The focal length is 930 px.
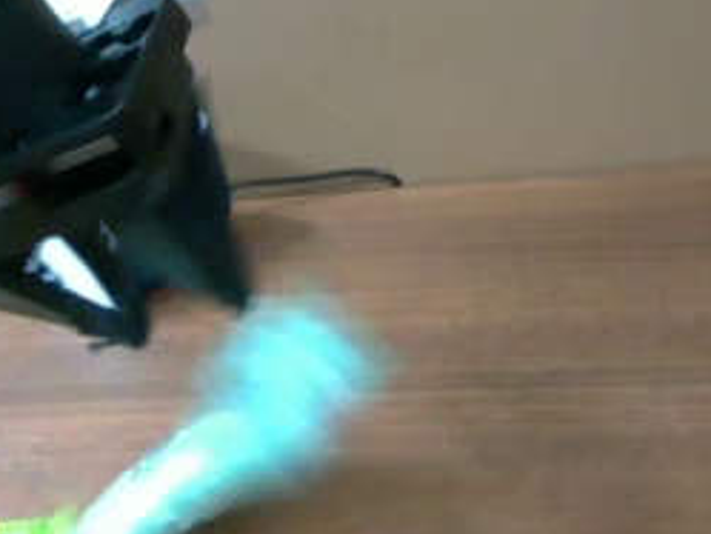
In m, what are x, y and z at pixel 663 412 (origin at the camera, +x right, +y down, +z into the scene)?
(0.131, 0.062, 0.387)

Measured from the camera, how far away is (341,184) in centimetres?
65.3

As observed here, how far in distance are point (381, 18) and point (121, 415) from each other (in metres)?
0.29

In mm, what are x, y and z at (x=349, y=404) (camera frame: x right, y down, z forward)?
(-2, 63, 439)

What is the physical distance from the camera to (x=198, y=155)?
28.6cm

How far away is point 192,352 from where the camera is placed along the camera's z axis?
0.50m

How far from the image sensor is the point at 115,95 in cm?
23.1

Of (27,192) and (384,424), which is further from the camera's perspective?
(384,424)

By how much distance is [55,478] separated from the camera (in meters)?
0.43

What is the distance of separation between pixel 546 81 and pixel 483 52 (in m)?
0.04

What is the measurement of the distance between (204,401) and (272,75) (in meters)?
0.25

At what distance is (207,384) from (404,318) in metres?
0.10

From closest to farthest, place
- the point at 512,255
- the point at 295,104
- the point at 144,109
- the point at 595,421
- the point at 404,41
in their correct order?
the point at 144,109, the point at 595,421, the point at 512,255, the point at 404,41, the point at 295,104

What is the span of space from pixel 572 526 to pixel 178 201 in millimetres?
190

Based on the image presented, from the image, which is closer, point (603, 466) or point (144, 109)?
point (144, 109)

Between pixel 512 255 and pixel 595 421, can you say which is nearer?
pixel 595 421

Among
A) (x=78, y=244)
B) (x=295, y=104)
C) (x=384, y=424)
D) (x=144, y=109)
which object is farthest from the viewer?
(x=295, y=104)

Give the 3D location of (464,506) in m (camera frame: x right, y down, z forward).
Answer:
(0.043, 0.093, 0.364)

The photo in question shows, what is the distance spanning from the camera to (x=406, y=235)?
574 mm

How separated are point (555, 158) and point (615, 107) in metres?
0.05

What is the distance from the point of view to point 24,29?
0.756 ft

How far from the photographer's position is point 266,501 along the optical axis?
0.39 meters

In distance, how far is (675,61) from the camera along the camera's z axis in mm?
558
